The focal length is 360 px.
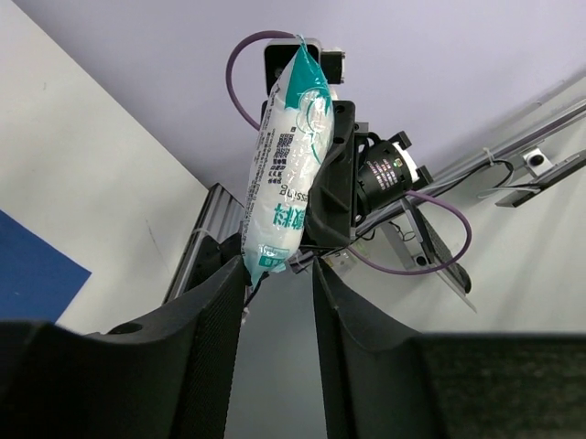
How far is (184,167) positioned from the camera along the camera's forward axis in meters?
0.783

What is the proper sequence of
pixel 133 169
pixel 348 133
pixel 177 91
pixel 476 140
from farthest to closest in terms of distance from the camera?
pixel 476 140, pixel 177 91, pixel 133 169, pixel 348 133

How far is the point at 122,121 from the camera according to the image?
68.7 cm

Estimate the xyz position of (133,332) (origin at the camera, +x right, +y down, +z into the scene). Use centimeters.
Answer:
(-3.2, 2.2, 7.1)

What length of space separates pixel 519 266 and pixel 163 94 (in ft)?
3.444

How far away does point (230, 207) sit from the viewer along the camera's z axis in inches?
33.62

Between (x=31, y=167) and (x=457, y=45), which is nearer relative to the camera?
(x=31, y=167)

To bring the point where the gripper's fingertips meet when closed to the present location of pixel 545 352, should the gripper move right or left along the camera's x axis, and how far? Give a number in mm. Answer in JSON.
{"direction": "right", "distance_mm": 29}

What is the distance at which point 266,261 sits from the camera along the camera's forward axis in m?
0.141

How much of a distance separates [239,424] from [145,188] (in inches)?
16.78

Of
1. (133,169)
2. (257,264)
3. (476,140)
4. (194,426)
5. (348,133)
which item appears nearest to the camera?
(194,426)

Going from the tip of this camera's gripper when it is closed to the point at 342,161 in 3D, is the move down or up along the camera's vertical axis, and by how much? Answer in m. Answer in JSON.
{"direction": "up", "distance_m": 0.058}

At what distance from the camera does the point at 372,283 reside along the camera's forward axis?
1181 mm

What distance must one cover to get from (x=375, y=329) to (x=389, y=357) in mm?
35

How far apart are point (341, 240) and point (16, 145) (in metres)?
0.490

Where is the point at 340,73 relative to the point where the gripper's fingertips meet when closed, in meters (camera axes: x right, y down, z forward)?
(0.043, -0.132, 0.126)

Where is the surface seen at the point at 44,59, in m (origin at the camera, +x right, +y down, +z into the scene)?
(-0.417, -0.274, 0.598)

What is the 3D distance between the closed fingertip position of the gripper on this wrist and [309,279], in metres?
0.891

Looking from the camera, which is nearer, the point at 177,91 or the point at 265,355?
the point at 265,355

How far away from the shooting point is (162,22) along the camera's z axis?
0.659 m

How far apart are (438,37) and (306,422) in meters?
0.770

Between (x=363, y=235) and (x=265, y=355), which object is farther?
(x=363, y=235)

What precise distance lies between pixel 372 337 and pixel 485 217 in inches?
39.47

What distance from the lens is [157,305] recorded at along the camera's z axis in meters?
0.537

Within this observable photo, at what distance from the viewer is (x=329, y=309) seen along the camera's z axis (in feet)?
0.299

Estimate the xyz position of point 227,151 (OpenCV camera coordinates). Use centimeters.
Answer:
(-14.5, -16.0, 81.3)

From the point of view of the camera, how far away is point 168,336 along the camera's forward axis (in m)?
0.066
